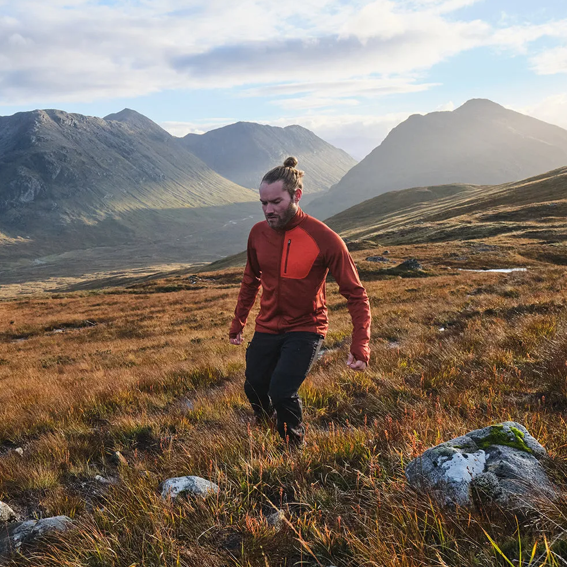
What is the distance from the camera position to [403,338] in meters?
9.25

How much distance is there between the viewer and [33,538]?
9.00 feet

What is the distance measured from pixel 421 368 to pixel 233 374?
3713 mm

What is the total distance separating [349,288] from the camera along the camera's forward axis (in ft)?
14.1

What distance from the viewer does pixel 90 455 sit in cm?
447

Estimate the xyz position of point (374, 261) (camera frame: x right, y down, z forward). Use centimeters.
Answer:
(869, -208, 3683)

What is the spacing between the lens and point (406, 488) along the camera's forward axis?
2.48 metres

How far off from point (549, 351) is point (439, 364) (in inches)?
58.5

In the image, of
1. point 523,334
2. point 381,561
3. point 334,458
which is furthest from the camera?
point 523,334

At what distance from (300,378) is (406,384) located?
2024mm

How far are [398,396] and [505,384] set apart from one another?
1283mm

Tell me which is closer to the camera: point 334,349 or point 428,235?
point 334,349

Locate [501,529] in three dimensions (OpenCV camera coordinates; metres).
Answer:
(1.17, 1.33, 2.08)

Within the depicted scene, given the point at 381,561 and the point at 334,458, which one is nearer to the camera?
the point at 381,561

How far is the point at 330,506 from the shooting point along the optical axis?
266 cm

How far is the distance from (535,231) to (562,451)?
51.2 metres

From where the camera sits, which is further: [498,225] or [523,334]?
[498,225]

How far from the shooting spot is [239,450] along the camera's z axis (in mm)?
3506

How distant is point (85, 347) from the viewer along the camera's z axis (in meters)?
19.6

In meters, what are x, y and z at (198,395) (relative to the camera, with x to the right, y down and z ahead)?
(-1.43, 1.88, 6.48)

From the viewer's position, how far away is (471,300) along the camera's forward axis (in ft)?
44.2

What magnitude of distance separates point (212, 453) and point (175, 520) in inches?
38.8

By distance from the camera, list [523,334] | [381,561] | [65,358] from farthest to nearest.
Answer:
[65,358] → [523,334] → [381,561]
